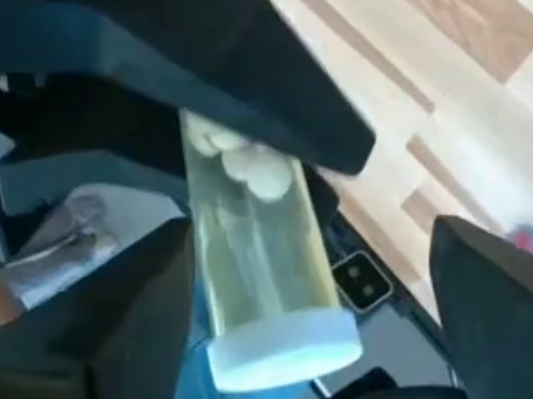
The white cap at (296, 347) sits 9.7cm from the camera.
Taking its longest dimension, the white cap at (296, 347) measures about 2.5cm.
